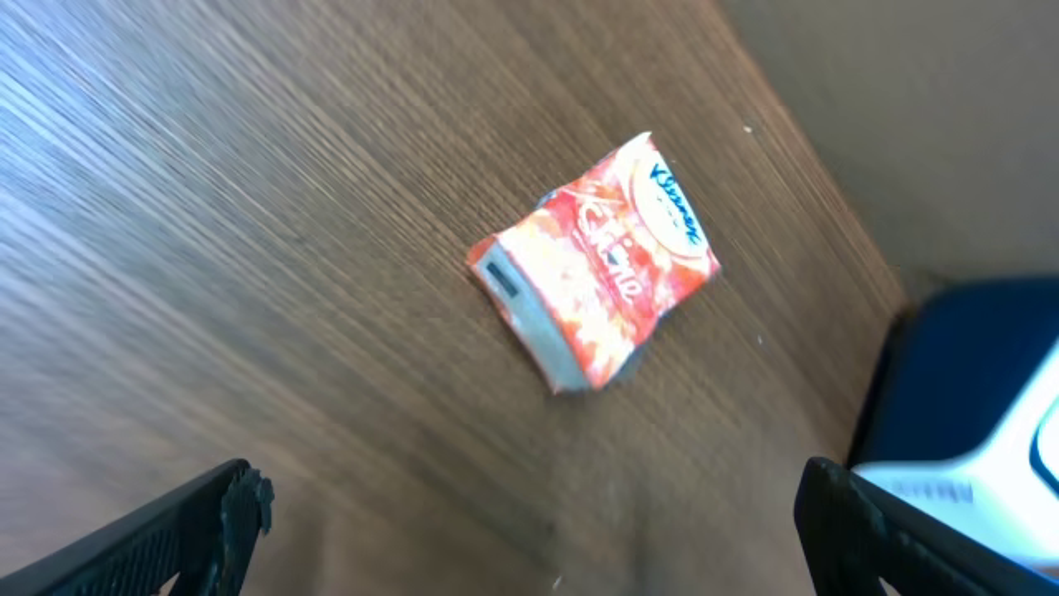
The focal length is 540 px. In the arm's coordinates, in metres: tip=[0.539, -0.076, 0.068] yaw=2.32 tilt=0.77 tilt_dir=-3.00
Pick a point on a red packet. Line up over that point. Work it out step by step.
Red packet: at (604, 257)
Where the gripper would land: (407, 445)
Offset right in the picture ≈ 0.048 m
Offset up in the picture ≈ 0.056 m
Picture right, in the arm's axes = (cos(yaw), sin(yaw)) = (cos(2.32), sin(2.32)) = (-0.681, 0.732)
Picture up, in the arm's axes = (-sin(yaw), cos(yaw)) = (-0.732, -0.681)
Move = offset right × picture right + offset up × picture up = 0.048 × (-0.681, 0.732) + 0.056 × (-0.732, -0.681) = (-0.074, -0.003) m
Goal = tip + move = (0.539, -0.076) + (-0.074, -0.003) = (0.465, -0.079) m
Distance to move = √((-0.074)² + (-0.003)²) = 0.074 m
Already lined up (within 0.02 m)? 0.074 ≥ 0.02, so no
